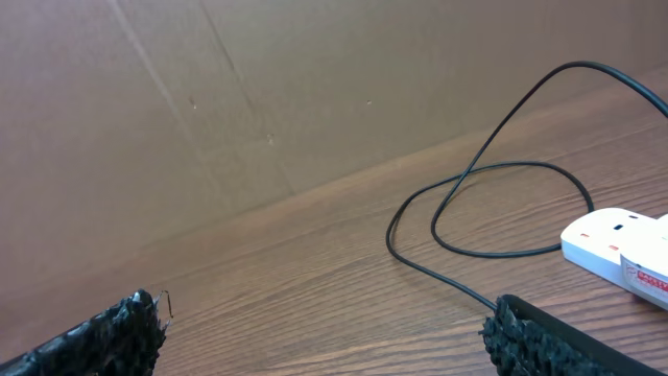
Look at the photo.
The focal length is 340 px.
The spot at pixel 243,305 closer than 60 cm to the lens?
yes
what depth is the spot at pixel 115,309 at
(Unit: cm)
7.7 cm
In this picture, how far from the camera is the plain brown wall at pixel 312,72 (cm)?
56.6 cm
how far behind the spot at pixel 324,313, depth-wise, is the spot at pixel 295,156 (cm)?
27.6 cm
